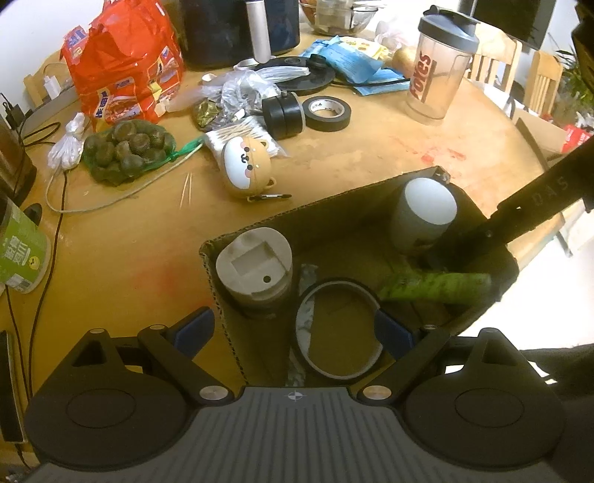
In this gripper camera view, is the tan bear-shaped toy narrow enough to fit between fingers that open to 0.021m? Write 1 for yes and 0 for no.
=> 0
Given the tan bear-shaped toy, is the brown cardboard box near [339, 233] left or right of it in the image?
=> Right
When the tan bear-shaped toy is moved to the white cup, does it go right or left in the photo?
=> Right
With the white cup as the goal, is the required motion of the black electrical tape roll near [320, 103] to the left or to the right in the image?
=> Right
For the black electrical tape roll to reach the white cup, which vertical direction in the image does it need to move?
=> Down
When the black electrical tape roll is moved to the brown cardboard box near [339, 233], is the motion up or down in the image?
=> Down
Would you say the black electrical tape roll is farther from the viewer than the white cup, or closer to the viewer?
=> Farther
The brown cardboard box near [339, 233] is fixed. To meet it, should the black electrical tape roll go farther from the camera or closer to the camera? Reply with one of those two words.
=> Closer
